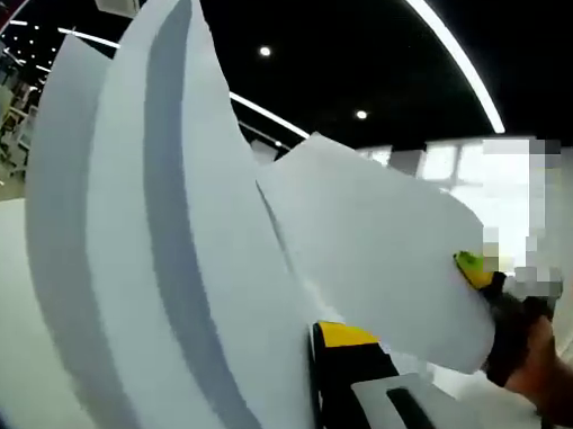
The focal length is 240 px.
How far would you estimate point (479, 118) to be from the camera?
2.102 meters

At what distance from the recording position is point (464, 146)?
94.25 inches

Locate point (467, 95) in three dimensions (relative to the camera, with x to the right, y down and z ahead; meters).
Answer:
(2.105, -1.412, 1.917)

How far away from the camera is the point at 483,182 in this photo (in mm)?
2037

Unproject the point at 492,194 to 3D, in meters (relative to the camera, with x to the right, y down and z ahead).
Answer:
(2.285, -0.218, 1.900)

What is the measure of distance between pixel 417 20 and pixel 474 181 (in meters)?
1.936

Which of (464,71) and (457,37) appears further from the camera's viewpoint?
(464,71)

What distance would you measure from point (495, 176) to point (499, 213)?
470 mm

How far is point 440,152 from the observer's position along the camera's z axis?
272.9 centimetres

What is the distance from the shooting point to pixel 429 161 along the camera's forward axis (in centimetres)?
286.4

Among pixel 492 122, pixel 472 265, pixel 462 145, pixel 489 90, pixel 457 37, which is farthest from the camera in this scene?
pixel 462 145

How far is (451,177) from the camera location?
97.35 inches

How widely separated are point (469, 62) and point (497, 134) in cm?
140.8

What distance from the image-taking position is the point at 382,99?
2.838 metres

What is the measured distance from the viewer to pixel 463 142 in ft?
7.956

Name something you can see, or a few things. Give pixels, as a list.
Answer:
- single loose sheet (378, 249)

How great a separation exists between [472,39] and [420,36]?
0.570 meters

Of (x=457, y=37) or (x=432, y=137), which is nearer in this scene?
(x=457, y=37)
